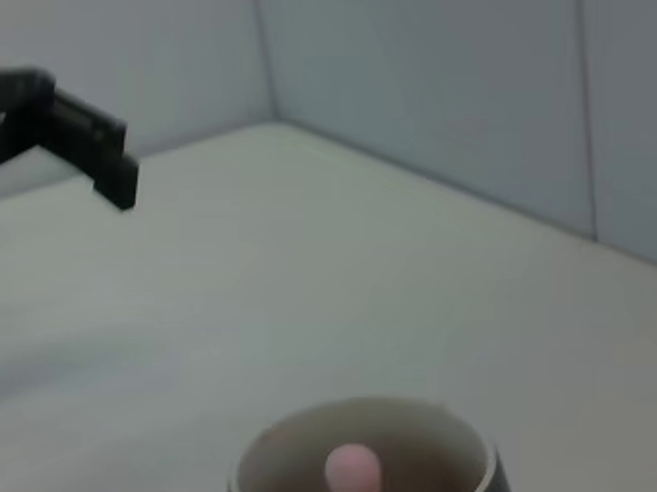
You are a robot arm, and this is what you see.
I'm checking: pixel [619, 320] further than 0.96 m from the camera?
no
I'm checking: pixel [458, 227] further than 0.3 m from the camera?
yes
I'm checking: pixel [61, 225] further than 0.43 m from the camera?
yes
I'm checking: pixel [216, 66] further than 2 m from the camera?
no
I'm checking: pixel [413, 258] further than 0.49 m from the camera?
yes
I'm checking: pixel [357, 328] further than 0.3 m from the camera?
yes
